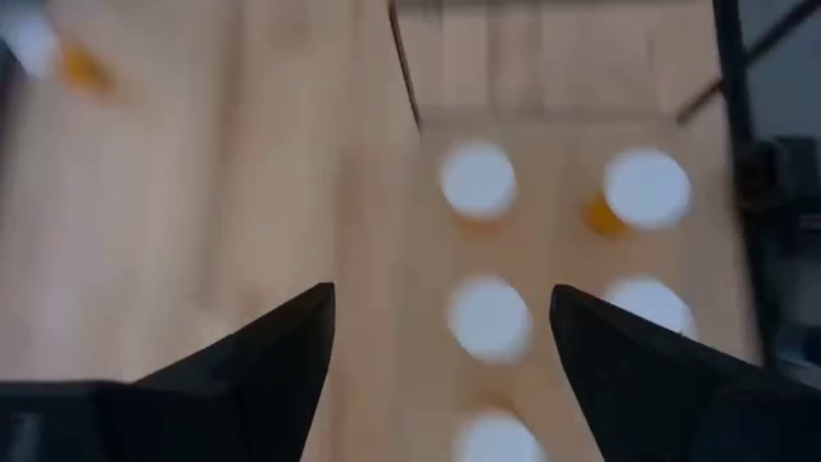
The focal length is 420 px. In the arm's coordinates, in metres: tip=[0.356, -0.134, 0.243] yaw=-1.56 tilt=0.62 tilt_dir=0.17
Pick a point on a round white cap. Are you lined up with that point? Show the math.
Round white cap: at (489, 315)
Going straight down, the gripper lands at: (458, 328)
Offset right in the image: about 0.017 m
Offset up in the image: about 0.008 m
Image right, in the arm's axes = (cos(yaw), sin(yaw)) = (cos(-1.56), sin(-1.56)) = (0.011, -1.000)
Image up, in the arm's axes = (-sin(yaw), cos(yaw)) = (1.000, 0.011)
Move = offset right * image right + offset up * image up = 0.017 * (0.011, -1.000) + 0.008 * (1.000, 0.011) = (0.008, -0.017) m
Target = tip + move = (0.356, -0.134) + (0.008, -0.017) = (0.364, -0.151) m
Distance to move = sqrt(0.008^2 + (-0.017)^2) = 0.019 m
Lined up (within 0.02 m)? 0.019 < 0.02, so yes
